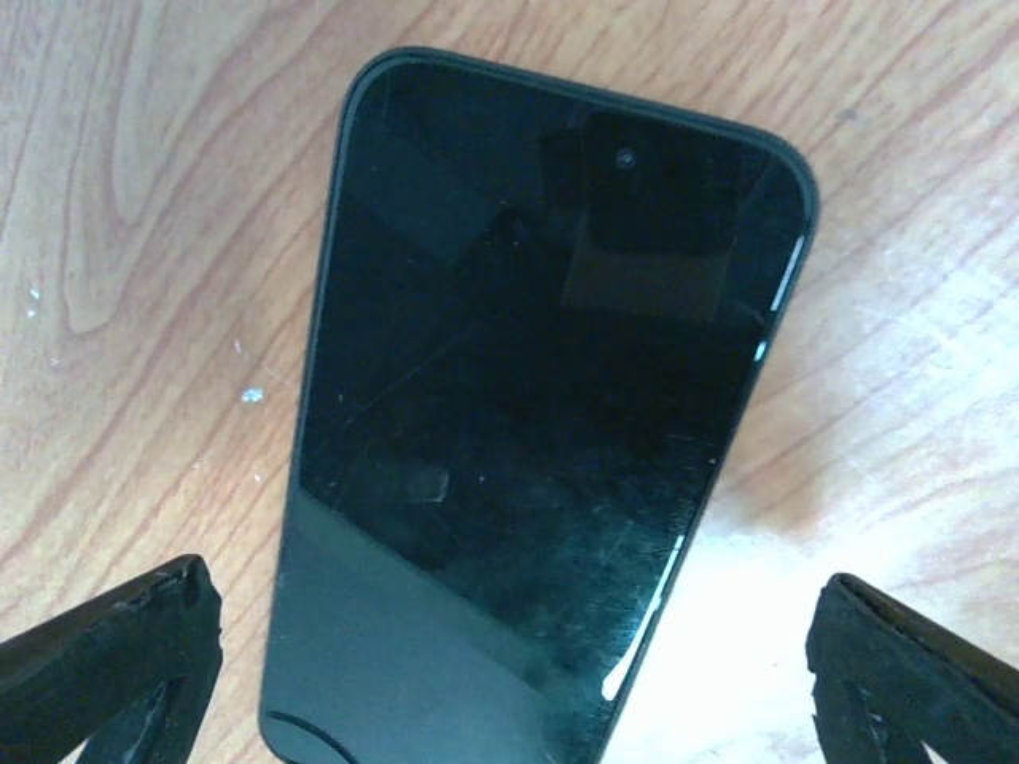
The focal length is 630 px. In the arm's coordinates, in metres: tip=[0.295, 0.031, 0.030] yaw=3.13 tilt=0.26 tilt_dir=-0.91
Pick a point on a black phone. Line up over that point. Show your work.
Black phone: at (561, 266)
Spot straight below the gripper: (538, 521)
Gap right in the image: about 0.004 m
Gap up in the image: about 0.047 m
Image right, in the arm's axes = (cos(yaw), sin(yaw)) = (cos(3.13), sin(3.13)) = (-1.000, 0.012)
Image up, in the arm's axes = (-sin(yaw), cos(yaw)) = (-0.012, -1.000)
Move = gap right * image right + gap up * image up = 0.004 * (-1.000, 0.012) + 0.047 * (-0.012, -1.000) = (-0.005, -0.047) m
New position = tip + move = (0.295, 0.031) + (-0.005, -0.047) = (0.290, -0.016) m
Length of the move = sqrt((-0.005)^2 + (-0.047)^2) = 0.047 m
Lined up before the move (within 0.02 m)? 0.047 >= 0.02, so no
